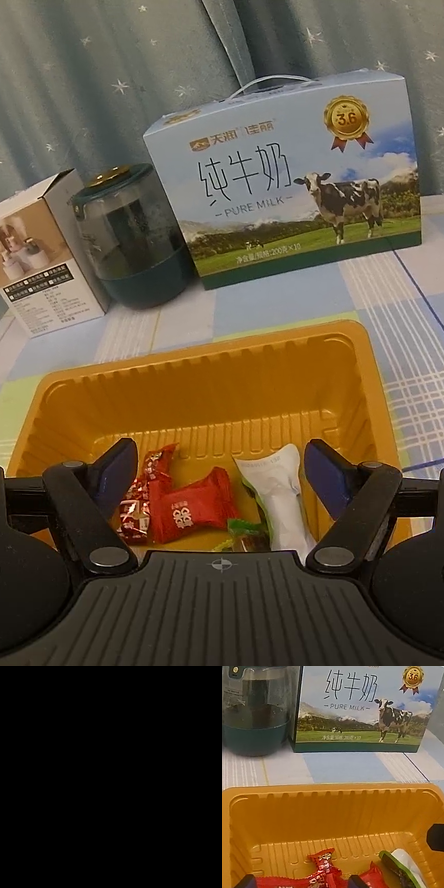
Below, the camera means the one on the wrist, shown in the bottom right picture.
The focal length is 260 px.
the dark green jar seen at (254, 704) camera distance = 14.4 inches
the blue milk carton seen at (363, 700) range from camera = 17.4 inches
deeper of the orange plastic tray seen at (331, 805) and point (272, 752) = point (272, 752)
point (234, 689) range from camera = 13.8 inches
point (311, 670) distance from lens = 15.0 inches
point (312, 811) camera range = 11.2 inches
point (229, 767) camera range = 15.4 inches
